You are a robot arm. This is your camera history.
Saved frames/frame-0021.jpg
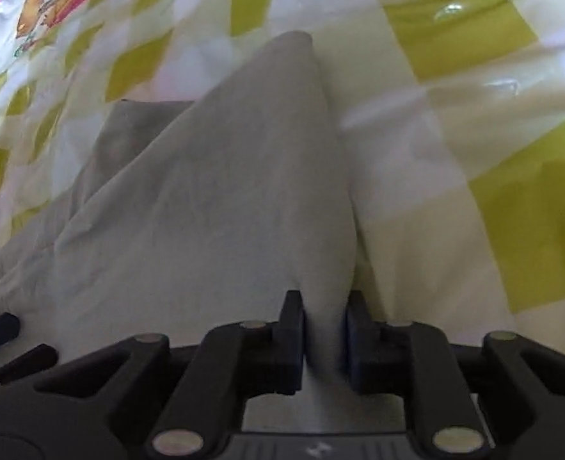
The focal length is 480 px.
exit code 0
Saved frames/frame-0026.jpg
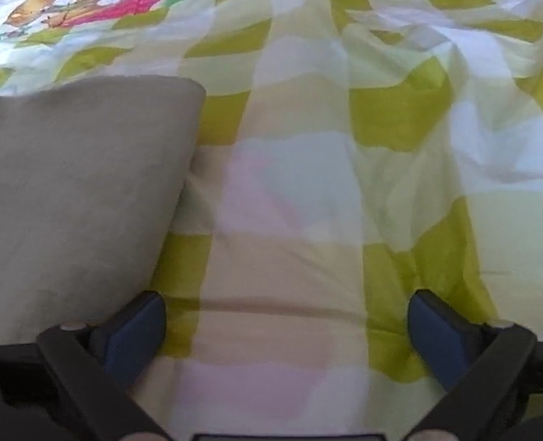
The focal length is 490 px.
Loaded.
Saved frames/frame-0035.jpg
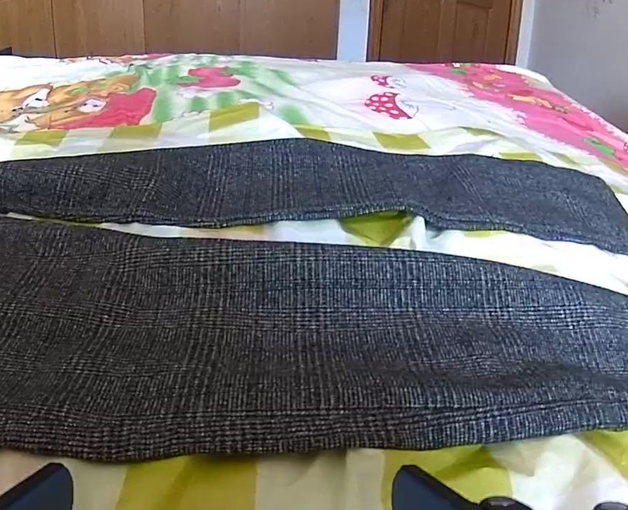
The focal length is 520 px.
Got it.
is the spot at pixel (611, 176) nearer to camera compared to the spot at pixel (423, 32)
Yes.
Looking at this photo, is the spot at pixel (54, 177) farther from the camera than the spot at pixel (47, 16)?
No.
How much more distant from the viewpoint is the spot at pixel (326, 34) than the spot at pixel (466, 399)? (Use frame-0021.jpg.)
151 mm.
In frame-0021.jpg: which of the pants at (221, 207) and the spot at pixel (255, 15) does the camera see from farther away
The spot at pixel (255, 15).
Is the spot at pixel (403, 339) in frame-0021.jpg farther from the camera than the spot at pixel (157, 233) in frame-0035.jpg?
No.
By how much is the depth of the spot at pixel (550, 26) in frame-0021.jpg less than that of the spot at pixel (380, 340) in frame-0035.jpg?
104 mm.
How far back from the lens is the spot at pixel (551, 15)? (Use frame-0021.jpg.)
162 mm.
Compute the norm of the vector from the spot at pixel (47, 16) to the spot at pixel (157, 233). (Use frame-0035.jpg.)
2196 mm.
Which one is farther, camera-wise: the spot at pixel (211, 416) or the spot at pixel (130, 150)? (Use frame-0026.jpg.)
The spot at pixel (130, 150).
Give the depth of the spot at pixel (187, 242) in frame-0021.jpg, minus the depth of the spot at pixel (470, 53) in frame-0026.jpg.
-44 mm.
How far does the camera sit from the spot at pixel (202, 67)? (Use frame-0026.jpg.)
296 mm.
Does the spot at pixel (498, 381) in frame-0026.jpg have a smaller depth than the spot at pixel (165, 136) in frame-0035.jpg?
Yes.
